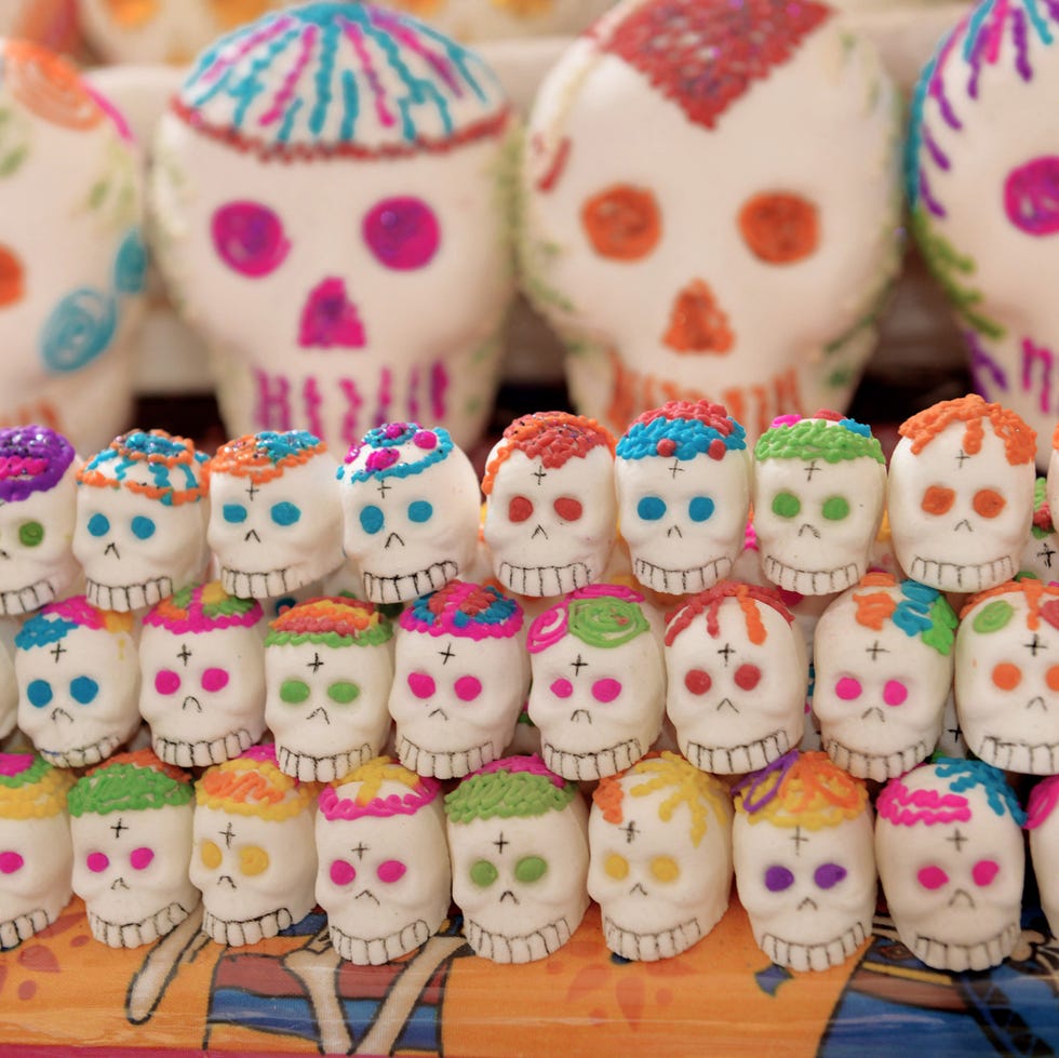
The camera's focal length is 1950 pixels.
Input: Measure the white sugar skull located at <805, 860> for me, longest side. Say it as you would aloud.
Output: four centimetres
Input: Give the depth of the white sugar skull located at <805, 860> relative to the camera. Say it as you would aloud.
Output: thirty-six centimetres
Input: Tell me if the white sugar skull located at <805, 860> would slide into a 3.8 centimetres opening without touching the sides. Answer yes or no.
Output: yes
